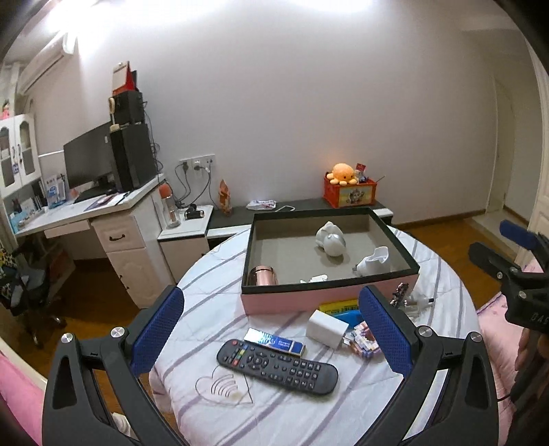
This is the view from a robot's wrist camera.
Give me the range from the camera to the surface at (x=365, y=271).
~12.3 inches
How far from the surface at (x=278, y=202) is the surface at (x=103, y=158)?
~49.2 inches
In this picture, how far from the camera is the surface at (x=294, y=286)?
~10.8 inches
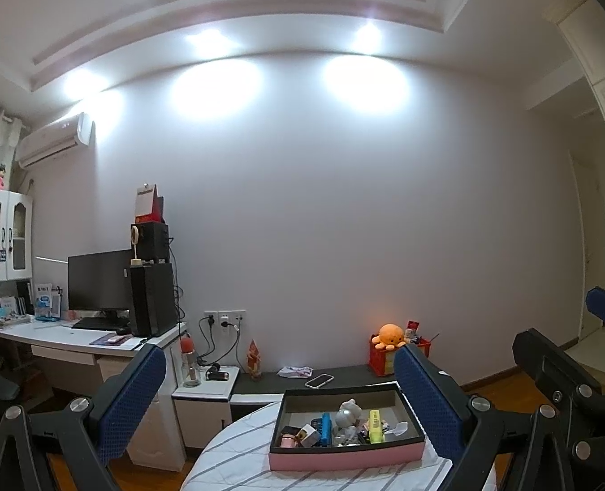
Give me the range from the camera to the surface at (x=452, y=258).
~63.6 inches
How far from the surface at (x=493, y=324) is the surface at (x=450, y=301)?
~19.3 inches
In this picture, how far from the camera is the surface at (x=146, y=225)?
~48.4 inches
